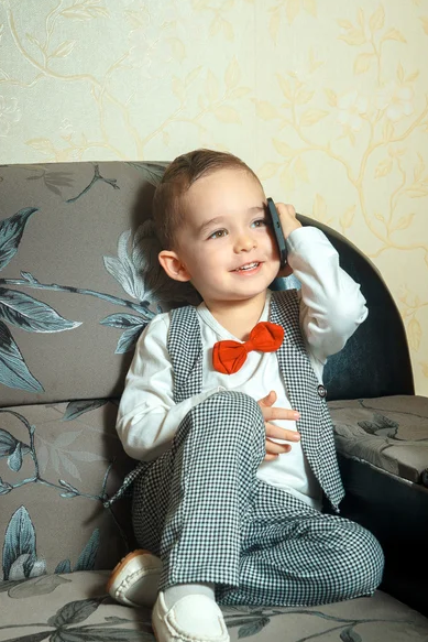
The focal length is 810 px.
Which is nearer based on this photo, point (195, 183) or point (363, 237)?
point (195, 183)

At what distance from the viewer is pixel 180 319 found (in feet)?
4.41

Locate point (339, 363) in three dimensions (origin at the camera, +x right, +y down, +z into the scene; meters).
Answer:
(0.22, 0.08, 1.43)

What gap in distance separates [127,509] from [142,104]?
0.83m

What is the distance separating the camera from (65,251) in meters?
1.36

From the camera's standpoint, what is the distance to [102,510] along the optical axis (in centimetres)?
128

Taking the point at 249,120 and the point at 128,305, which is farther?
the point at 249,120

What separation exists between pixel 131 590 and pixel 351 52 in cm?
123

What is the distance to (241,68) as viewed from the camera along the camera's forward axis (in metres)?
1.70

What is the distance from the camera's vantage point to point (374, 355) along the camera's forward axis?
4.74 feet

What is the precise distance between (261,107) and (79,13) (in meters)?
0.41

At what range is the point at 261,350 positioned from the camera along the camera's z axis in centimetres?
130

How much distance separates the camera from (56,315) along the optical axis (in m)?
1.34

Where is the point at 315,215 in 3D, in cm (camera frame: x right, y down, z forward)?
(22, -23, 180)

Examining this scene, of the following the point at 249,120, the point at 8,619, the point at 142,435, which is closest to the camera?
the point at 8,619

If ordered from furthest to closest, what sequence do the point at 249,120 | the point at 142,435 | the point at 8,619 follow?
the point at 249,120 > the point at 142,435 > the point at 8,619

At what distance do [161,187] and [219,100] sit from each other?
40 centimetres

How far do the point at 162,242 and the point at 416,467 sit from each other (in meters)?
0.60

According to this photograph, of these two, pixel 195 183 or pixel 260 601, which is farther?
pixel 195 183

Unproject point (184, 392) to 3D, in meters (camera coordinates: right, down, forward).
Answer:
(-0.05, 0.11, 1.28)

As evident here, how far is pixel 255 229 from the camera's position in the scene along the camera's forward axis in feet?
4.40

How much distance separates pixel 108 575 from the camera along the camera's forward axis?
121 cm

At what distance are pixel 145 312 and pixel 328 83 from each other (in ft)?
2.38
